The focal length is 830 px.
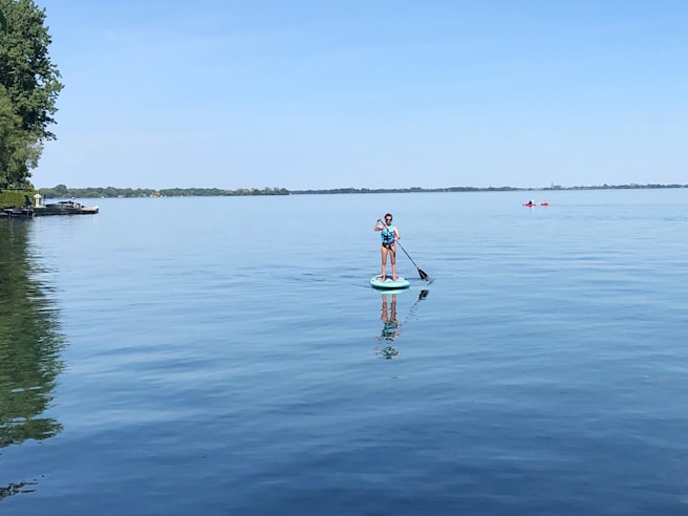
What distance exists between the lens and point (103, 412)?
47.2 feet

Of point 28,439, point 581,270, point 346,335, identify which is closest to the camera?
point 28,439

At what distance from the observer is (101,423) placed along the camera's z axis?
539 inches

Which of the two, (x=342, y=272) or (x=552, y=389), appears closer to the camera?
(x=552, y=389)

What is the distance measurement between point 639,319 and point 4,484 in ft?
58.1

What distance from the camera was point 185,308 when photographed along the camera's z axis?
2802 cm

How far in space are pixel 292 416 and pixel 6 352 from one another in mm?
9327

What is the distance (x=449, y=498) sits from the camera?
31.9 feet

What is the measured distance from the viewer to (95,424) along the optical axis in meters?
13.6

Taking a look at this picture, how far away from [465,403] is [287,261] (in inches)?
1292

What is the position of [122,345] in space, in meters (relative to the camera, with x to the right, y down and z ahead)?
(-5.40, 2.14, 21.24)

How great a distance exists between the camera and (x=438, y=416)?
43.9 feet

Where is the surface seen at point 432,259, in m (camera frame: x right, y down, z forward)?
(5.12, 0.08, 47.27)

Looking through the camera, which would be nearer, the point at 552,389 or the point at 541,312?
the point at 552,389

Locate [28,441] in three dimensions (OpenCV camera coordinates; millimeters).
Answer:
(-4544, 2651, 12757)

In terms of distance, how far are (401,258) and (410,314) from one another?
2132cm

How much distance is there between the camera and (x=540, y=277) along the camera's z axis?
3530 centimetres

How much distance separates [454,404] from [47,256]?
42096mm

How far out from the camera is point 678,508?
917 cm

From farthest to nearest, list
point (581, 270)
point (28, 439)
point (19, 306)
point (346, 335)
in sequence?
1. point (581, 270)
2. point (19, 306)
3. point (346, 335)
4. point (28, 439)

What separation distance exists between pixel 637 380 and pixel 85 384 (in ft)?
34.9

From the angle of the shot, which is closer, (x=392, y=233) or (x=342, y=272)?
(x=392, y=233)

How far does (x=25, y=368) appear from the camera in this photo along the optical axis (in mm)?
18224
